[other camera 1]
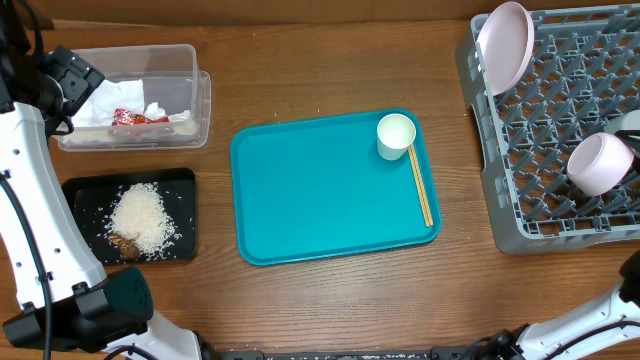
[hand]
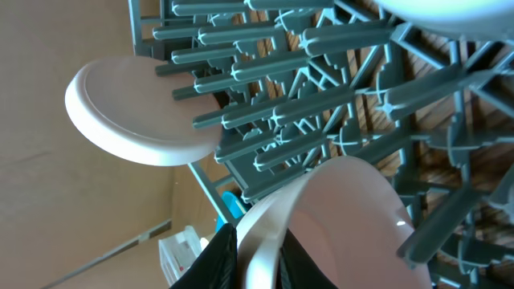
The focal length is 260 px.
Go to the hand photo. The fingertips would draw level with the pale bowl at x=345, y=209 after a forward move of 45mm.
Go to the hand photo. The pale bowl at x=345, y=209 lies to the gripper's right.
